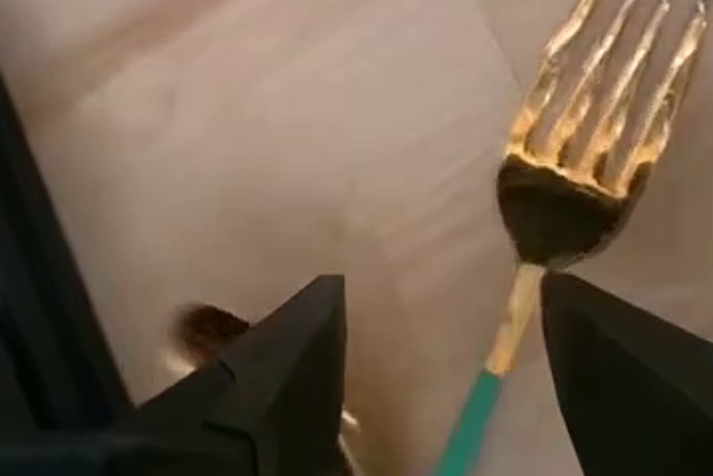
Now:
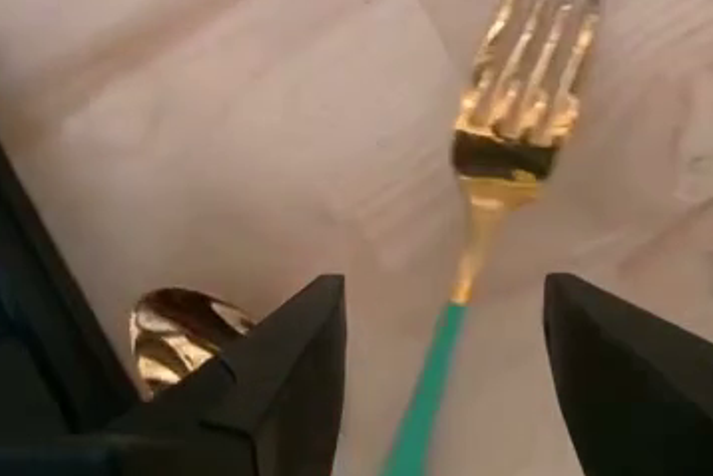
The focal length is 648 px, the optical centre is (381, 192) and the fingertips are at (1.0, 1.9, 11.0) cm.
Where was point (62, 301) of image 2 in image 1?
[57, 296]
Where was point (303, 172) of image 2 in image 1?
[322, 175]
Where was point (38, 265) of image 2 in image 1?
[36, 254]
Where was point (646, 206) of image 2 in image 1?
out of view
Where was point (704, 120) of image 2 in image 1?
out of view
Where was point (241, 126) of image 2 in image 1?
[260, 117]
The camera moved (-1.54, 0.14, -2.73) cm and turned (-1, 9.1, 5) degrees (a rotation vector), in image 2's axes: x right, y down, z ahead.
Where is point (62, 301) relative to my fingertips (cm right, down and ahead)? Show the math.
In image 1: (57, 296)
Lens distortion: small
Corrected for the turn = (57, 296) rotated by (1, -9.1, -5) degrees = (-71, 329)
Disparity in x = -71 − 62 = -133 px
Pixels from centre = -71 − 381 = -452 px
Depth = (focal length × move right − pixels from centre × move ahead) ÷ disparity = (648 × (-1.54) − (-452) × (-2.73)) ÷ (-133) = (-997.92 − 1233.96) ÷ (-133) = -2231.88 ÷ (-133) = 16.8 cm
Right of the camera = (x − centre x) × depth ÷ focal length = (62 − 381) × 16.8 ÷ 648 = -8.3 cm
Down from the camera = (y − centre y) × depth ÷ focal length = (301 − 192) × 16.8 ÷ 648 = 2.8 cm
From the fingertips = (right, down, depth) − fingertips = (-8.3, 2.8, 16.8) − (1.0, 1.9, 11.0) = (-9.3, 0.9, 5.8) cm
Would closing now pinch that exact spot? no
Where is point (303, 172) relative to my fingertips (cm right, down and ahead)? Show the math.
In image 1: (322, 175)
Lens distortion: small
Corrected for the turn = (322, 175) rotated by (1, -9.1, -5) degrees = (214, 173)
Disparity in x = 214 − 303 = -89 px
Pixels from centre = 214 − 381 = -167 px
Depth = (focal length × move right − pixels from centre × move ahead) ÷ disparity = (648 × (-1.54) − (-167) × (-2.73)) ÷ (-89) = (-997.92 − 455.91) ÷ (-89) = -1453.83 ÷ (-89) = 16.3 cm
Right of the camera = (x − centre x) × depth ÷ focal length = (303 − 381) × 16.3 ÷ 648 = -2.0 cm
Down from the camera = (y − centre y) × depth ÷ focal length = (172 − 192) × 16.3 ÷ 648 = -0.5 cm
From the fingertips = (right, down, depth) − fingertips = (-2.0, -0.5, 16.3) − (1.0, 1.9, 11.0) = (-3.0, -2.4, 5.3) cm
Would closing now pinch that exact spot? no
